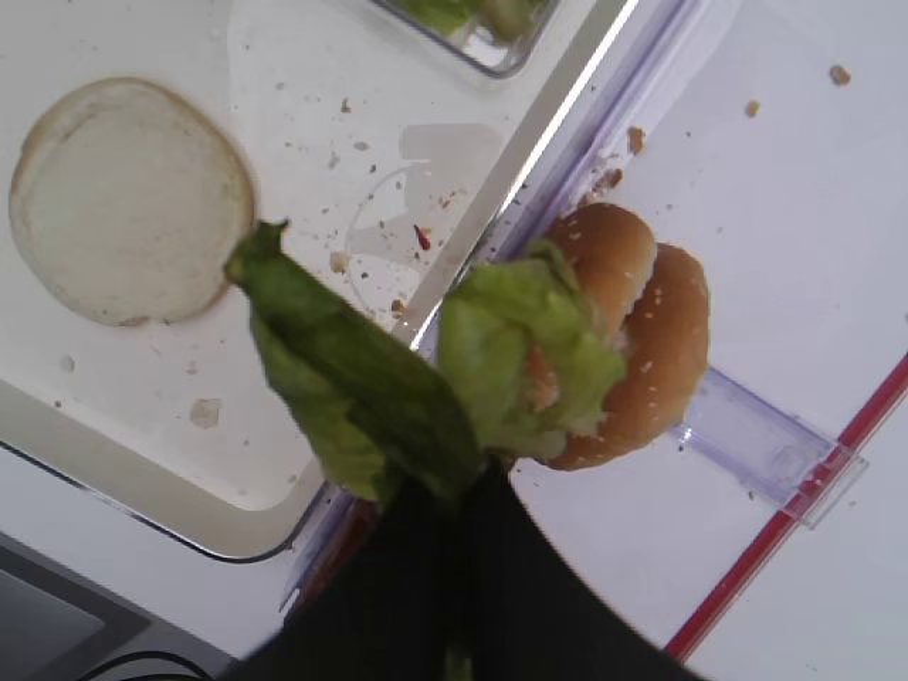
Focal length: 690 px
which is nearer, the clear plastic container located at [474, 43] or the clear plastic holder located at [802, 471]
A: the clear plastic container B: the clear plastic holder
A: the clear plastic container
